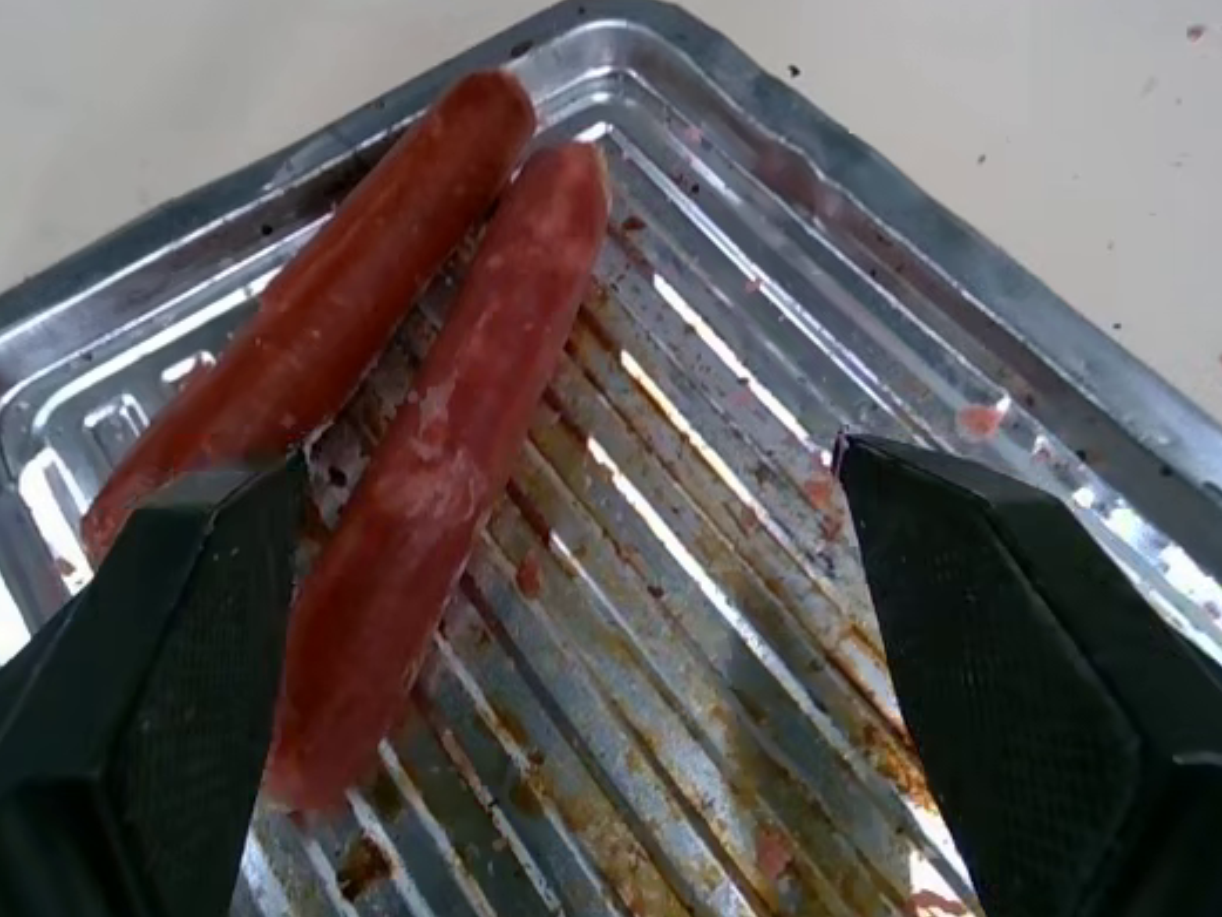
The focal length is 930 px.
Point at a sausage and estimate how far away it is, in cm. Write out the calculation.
Position in the image: (331, 308)
Edges: (265, 288), (364, 372)
Size in pixels = sqrt((364 - 265)^2 + (372 - 288)^2) = 130 px
Physical size ≈ 1.9 cm
Distance = focal length * physical size / size in pixels = 930 * 1.9 / 130 = 13.6 cm
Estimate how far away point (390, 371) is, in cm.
13.9
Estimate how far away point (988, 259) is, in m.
0.135
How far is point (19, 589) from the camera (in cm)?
12.0
